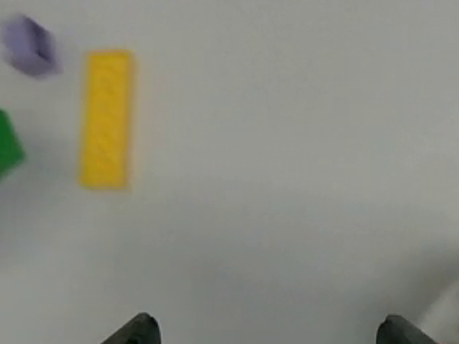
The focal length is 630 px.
After a pan to centre the purple lego at pixel (29, 43) that goes twice as far as needed, on which side of centre does the purple lego at pixel (29, 43) end up, left or right?
Options: right | left
=> right
Starting at the middle of the photo, does the path to the purple lego at pixel (29, 43) head towards or away from the right border?
Options: towards | away from
=> away from
